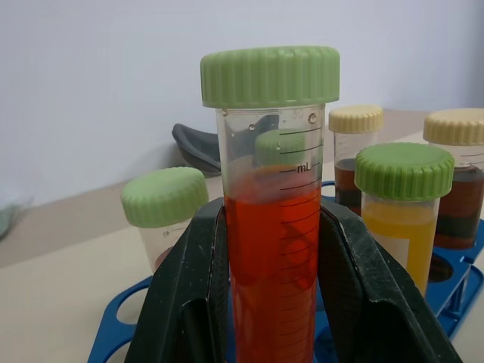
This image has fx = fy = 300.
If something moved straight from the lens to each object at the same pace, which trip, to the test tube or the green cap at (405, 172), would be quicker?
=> the test tube
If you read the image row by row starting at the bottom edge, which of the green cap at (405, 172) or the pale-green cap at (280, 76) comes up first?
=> the green cap
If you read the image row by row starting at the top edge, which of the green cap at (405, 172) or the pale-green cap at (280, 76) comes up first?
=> the pale-green cap
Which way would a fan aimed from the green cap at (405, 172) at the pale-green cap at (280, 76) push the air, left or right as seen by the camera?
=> left
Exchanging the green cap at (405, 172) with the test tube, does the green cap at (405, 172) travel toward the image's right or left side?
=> left
